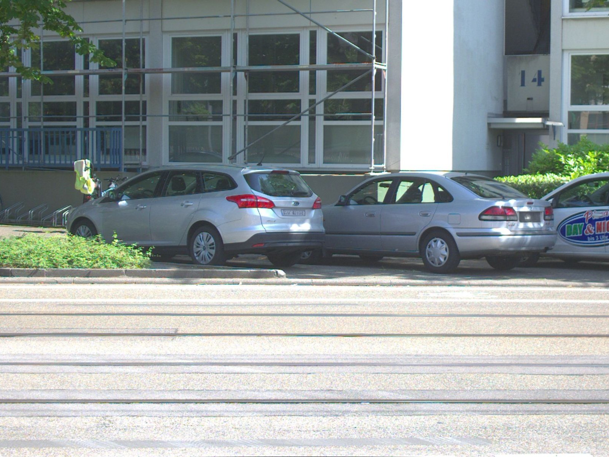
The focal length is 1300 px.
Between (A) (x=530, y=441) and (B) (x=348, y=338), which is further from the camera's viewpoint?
(B) (x=348, y=338)

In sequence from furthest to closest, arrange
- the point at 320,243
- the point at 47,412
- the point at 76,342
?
the point at 320,243
the point at 76,342
the point at 47,412

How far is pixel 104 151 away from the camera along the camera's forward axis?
29.2 m

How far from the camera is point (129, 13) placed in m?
28.7

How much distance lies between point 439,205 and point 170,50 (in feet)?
38.2

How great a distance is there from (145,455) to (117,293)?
326 inches

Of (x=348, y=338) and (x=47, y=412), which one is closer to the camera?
(x=47, y=412)

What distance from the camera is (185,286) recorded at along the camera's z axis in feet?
54.1

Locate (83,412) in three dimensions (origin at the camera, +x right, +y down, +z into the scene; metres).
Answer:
(-1.33, 1.10, 7.88)

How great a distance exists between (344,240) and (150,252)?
346 cm

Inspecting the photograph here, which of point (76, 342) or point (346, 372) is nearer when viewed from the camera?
point (346, 372)

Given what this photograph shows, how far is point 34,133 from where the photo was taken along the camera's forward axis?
1099 inches

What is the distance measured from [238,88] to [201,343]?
17489 mm

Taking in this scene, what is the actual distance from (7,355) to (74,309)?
318 centimetres

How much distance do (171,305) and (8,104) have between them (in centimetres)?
1959

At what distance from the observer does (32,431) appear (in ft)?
24.7

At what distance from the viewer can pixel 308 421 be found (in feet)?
25.6

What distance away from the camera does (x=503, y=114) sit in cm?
3235

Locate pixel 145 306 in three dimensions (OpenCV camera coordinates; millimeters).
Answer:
(-1674, 813, 13692)

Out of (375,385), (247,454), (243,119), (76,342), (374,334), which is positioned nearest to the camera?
(247,454)

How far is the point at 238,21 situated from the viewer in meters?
27.7

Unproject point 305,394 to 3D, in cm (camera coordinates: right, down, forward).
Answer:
(0, 109, 861)

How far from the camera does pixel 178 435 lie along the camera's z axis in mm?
7411
